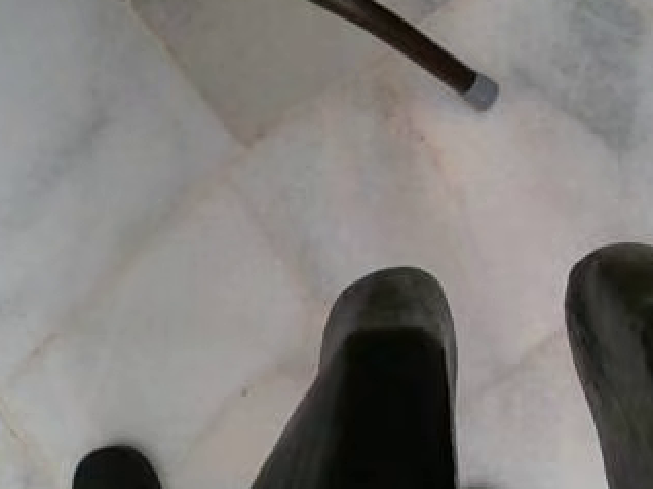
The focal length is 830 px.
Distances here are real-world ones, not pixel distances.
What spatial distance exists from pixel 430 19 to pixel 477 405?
12.65 inches

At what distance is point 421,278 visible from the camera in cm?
9.2

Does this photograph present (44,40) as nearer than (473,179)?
No

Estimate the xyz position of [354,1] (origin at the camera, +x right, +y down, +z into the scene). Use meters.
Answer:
(0.022, -0.172, 0.600)

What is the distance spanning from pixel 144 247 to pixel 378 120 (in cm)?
21.8

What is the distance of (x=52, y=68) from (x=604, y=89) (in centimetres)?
46.4

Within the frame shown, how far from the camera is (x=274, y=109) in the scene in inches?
27.59

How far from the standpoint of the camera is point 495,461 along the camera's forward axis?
2.035 feet

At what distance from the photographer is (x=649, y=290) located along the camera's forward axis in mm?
78

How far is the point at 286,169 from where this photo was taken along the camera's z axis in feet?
2.264

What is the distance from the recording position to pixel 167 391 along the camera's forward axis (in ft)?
2.210

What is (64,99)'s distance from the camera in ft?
2.402

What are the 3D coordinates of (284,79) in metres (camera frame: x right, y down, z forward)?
(-0.032, -0.136, 0.704)

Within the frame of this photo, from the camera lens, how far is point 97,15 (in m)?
0.741

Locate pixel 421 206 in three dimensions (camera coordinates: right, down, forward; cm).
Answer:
(7.9, -3.0, 66.7)

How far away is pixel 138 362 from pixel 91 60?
0.260 m

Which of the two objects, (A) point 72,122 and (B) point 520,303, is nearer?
(B) point 520,303

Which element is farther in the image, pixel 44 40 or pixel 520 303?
pixel 44 40

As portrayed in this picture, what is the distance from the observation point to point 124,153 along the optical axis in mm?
715

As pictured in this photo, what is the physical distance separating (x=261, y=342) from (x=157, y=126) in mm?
202

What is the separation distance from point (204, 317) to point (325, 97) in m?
0.206
